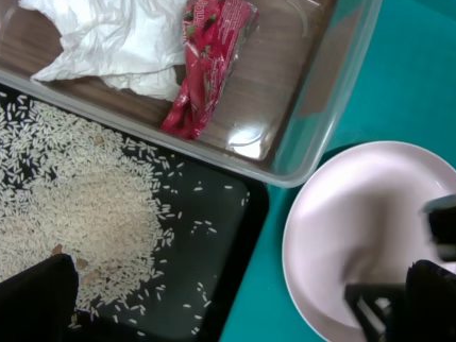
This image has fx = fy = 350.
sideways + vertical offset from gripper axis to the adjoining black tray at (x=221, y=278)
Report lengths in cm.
Move the gripper 2 centimeters to the left and 16 centimeters down.
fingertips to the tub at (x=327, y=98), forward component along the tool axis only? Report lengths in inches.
Roughly 6 inches.
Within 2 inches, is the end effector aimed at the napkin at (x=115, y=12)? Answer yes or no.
No
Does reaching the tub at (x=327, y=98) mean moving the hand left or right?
It's right for the tub at (x=327, y=98).
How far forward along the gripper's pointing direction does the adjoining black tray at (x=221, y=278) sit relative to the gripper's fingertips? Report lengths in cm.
It's 15 centimeters.
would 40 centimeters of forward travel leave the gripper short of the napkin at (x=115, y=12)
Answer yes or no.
No
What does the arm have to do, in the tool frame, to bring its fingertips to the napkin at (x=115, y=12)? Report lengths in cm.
Measured from the fingertips in the gripper frame, the napkin at (x=115, y=12) lies 10 centimeters to the left, 5 centimeters up and 21 centimeters forward.
